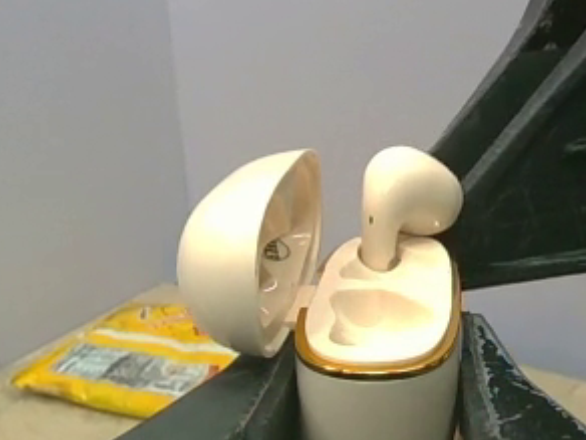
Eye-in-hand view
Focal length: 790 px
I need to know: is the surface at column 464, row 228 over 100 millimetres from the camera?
Yes.
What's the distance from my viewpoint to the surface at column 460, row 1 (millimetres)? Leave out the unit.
698
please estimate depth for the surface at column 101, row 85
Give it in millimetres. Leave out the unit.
848
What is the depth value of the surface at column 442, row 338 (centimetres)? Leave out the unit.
10.9
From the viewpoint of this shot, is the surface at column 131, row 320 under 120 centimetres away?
Yes.
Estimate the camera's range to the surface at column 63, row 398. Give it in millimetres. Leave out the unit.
730
